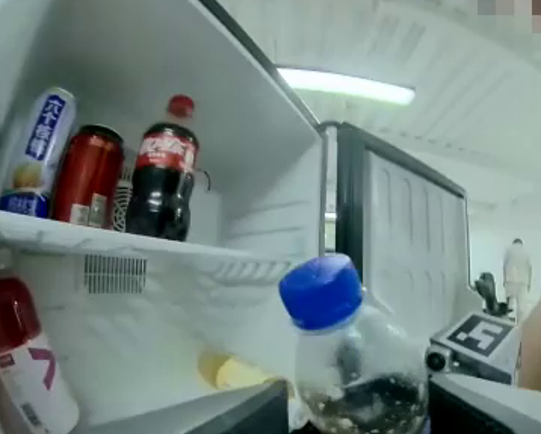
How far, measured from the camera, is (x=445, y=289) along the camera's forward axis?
0.388m

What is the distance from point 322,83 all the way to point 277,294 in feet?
6.243

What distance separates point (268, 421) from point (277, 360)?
0.929 feet

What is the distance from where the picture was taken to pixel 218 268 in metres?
0.436

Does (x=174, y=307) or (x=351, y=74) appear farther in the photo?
(x=351, y=74)

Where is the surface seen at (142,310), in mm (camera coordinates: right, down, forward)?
(-198, 128, 327)

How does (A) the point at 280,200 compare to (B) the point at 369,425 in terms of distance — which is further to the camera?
(A) the point at 280,200

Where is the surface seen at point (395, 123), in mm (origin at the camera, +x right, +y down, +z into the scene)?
(1367, -1176, 2395)

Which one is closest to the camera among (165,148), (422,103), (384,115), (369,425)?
(369,425)

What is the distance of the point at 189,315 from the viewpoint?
1.251 ft

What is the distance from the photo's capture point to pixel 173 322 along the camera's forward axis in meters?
0.357

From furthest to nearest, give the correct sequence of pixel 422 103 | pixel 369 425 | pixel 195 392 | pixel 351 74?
pixel 422 103, pixel 351 74, pixel 195 392, pixel 369 425

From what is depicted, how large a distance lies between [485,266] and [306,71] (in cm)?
360.0

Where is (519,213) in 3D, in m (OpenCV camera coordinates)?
(3.851, -0.293, 2.272)

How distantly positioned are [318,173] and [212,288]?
0.913 ft

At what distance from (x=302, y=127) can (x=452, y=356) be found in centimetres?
35.7

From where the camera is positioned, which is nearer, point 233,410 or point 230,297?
point 233,410

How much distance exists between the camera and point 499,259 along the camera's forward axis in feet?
7.577

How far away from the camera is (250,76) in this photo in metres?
0.271

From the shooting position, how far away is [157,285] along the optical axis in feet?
1.170

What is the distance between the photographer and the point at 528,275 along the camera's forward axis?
75.19 inches

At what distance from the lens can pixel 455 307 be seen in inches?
15.38

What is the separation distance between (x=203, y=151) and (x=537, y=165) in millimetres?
4364
